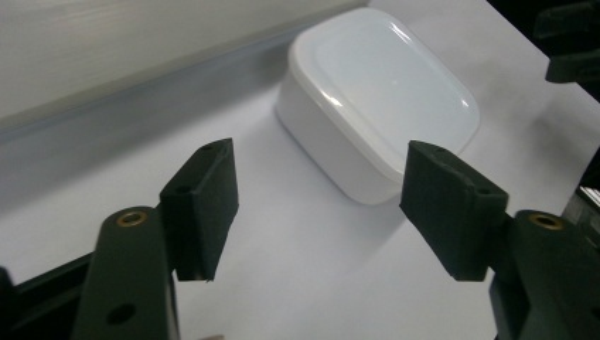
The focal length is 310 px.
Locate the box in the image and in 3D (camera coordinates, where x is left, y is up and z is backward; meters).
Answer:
(378, 99), at (-0.050, 0.043, -0.191)

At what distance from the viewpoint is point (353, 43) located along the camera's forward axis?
0.206 m

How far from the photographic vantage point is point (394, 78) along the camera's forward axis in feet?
0.672

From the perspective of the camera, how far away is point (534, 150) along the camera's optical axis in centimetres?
33.4

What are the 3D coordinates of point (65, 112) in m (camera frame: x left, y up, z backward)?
(0.143, 0.035, -0.186)

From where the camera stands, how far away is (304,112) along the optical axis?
200 millimetres

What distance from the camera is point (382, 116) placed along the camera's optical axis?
185mm

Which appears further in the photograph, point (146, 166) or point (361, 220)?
point (361, 220)

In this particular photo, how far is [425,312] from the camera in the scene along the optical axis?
20.7cm

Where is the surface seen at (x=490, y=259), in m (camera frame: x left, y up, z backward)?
(-0.050, -0.023, -0.079)

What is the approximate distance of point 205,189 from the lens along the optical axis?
0.262 feet

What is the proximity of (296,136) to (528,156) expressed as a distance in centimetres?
26.8

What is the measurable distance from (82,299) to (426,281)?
218 millimetres

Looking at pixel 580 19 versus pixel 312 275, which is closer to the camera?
pixel 312 275

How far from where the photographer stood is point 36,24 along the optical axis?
0.197 metres

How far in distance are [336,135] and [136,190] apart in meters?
0.124

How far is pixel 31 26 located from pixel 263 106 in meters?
0.157

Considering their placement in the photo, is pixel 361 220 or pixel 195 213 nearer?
pixel 195 213
